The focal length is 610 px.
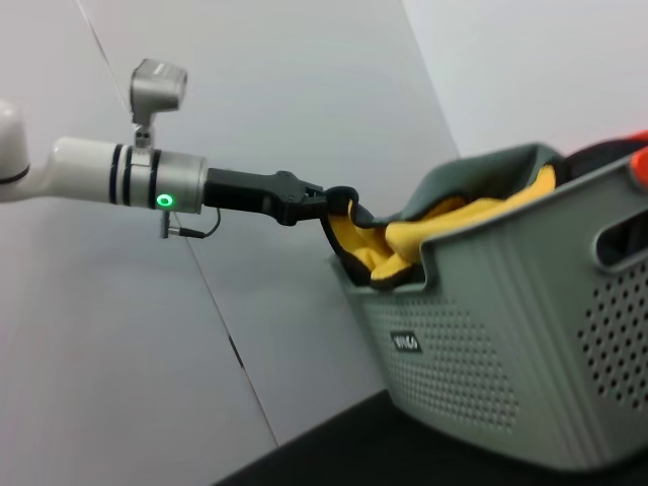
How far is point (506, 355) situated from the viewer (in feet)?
1.453

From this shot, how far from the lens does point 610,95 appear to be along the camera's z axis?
2.154 feet

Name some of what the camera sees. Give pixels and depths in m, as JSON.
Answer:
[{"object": "storage box", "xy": [505, 353], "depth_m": 0.443}, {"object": "towel", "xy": [405, 239], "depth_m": 0.476}]

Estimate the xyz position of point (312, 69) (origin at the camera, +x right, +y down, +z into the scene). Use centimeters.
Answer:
(-2.6, -24.1, 84.7)

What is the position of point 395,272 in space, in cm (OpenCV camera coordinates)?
(5.5, 2.4, 52.0)

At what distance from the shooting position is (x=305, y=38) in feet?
2.779

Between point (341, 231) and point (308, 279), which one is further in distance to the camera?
point (308, 279)

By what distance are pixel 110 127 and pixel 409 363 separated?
1.511 feet

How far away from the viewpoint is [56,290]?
71.8 centimetres

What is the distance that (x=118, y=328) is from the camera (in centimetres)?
73.4

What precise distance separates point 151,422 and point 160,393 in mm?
35

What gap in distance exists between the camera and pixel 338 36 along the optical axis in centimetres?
86.5

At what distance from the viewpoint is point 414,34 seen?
2.991 ft

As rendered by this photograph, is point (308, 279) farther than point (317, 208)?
Yes

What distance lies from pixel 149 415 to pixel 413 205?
1.358 feet

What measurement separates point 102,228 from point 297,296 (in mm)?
254

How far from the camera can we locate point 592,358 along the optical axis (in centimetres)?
42.0

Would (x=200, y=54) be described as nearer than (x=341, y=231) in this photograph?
No
